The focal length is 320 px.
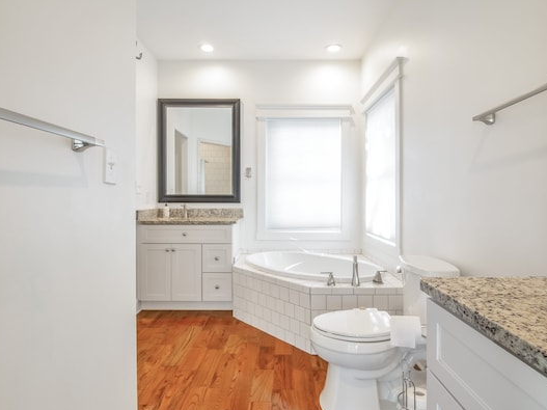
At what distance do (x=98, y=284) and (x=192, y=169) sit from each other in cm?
265

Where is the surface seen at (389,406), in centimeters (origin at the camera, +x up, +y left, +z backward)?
(-104, -60, -172)

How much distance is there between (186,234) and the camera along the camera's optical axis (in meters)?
3.10

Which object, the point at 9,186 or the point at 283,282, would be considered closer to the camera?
the point at 9,186

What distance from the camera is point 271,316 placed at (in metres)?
2.64

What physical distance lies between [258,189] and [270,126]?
0.72 m

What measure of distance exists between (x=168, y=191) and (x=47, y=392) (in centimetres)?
292

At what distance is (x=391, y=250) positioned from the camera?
2.64 meters

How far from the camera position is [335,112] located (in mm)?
3544

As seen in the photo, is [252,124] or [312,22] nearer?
[312,22]

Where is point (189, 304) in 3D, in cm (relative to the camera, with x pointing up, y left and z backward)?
(-98, 84, -317)

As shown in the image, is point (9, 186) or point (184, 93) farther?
point (184, 93)

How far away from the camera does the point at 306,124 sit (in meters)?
3.60

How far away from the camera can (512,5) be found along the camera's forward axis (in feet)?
4.29

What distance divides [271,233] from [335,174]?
95 cm

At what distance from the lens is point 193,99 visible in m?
3.52

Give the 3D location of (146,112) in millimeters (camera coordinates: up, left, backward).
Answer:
(949, 1304, -3254)

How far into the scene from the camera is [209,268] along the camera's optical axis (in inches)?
122

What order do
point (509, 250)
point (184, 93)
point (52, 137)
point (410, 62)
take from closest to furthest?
point (52, 137) → point (509, 250) → point (410, 62) → point (184, 93)

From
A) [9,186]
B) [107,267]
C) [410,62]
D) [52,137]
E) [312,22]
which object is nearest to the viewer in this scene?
[9,186]

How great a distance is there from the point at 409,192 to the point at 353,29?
5.40ft

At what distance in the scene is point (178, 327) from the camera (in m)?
2.75

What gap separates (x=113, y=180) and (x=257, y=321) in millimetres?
2040
